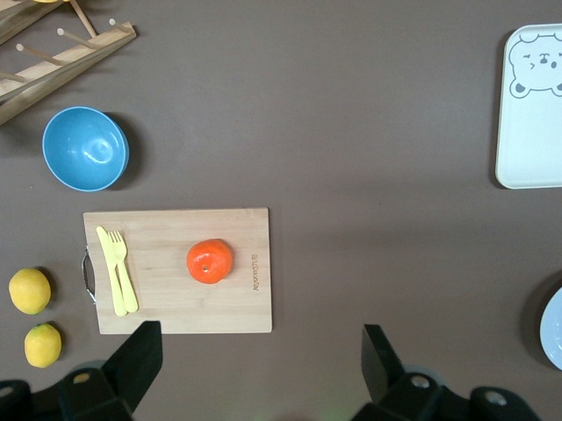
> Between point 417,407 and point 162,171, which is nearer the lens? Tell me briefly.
Point 417,407, I think.
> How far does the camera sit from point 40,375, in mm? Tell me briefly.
Depth: 674 millimeters.
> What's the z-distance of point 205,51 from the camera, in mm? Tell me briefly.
About 562 millimeters.
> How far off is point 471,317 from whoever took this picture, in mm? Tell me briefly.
Depth: 649 millimeters.
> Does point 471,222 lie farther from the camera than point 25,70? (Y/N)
Y.
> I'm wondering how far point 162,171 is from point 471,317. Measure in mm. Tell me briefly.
Just about 637 millimeters.
